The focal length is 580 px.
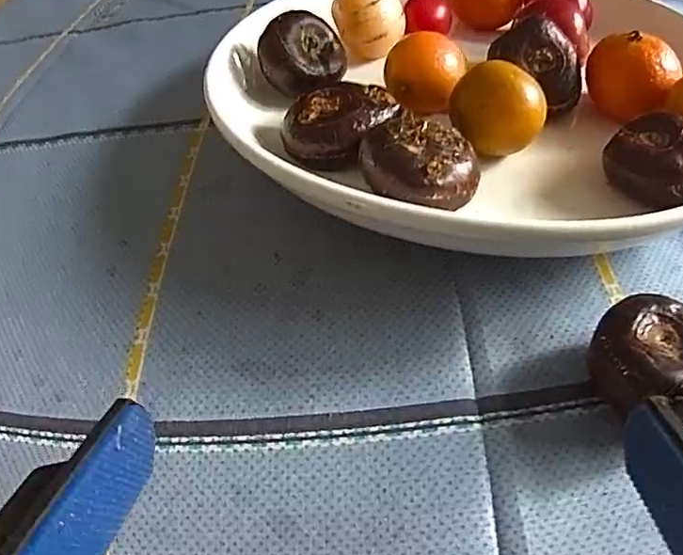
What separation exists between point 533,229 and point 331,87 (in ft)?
0.361

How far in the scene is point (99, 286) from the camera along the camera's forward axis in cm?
20.4

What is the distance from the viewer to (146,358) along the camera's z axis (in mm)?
180

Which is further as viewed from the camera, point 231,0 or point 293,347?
point 231,0

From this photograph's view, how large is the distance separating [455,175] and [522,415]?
0.079m

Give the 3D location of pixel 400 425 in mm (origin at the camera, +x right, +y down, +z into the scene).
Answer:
(16, 41, 156)

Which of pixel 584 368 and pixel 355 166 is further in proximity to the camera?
pixel 355 166

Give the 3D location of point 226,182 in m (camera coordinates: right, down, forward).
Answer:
(-0.049, -0.039, 0.238)

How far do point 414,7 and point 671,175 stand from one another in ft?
0.559

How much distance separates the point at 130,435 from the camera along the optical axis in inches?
4.16

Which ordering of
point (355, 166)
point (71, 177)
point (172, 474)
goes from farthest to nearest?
point (71, 177) > point (355, 166) > point (172, 474)

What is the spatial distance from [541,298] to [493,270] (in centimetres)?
2.0

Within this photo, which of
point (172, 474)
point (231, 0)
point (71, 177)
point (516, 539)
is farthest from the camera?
point (231, 0)

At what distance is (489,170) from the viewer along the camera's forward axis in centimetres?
21.2

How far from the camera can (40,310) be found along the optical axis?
19.9 centimetres

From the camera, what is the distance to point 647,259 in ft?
0.612

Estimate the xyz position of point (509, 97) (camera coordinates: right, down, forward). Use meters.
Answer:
(0.061, -0.066, 0.197)

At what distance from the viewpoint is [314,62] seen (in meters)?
0.247

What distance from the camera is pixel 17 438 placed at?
160 mm

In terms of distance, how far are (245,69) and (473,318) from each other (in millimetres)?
158

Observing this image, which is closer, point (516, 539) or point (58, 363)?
point (516, 539)

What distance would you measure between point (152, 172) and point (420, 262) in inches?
5.19

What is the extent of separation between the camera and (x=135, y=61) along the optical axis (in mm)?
338
